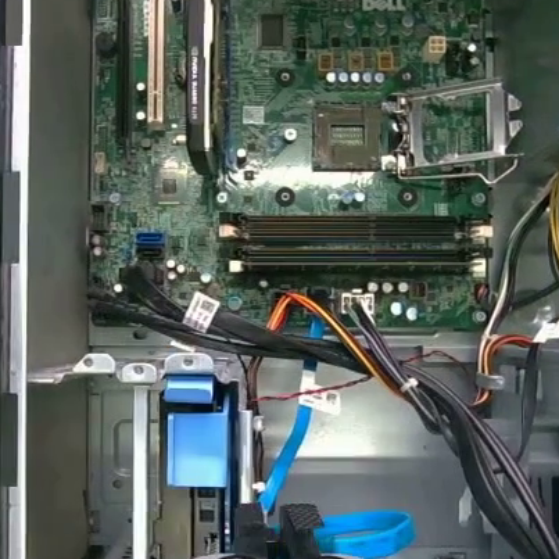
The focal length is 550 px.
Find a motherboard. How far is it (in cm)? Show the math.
Position in the image: (353, 146)
Endpoints: (92, 154), (462, 154)
Apparent span = 462 − 92 = 370 px
True span ≈ 22.5 cm
Depth = focal length × true span ÷ apparent span = 550 × 22.5 ÷ 370 = 33.4 cm
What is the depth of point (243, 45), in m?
0.35
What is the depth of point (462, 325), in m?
0.34
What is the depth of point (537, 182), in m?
0.35
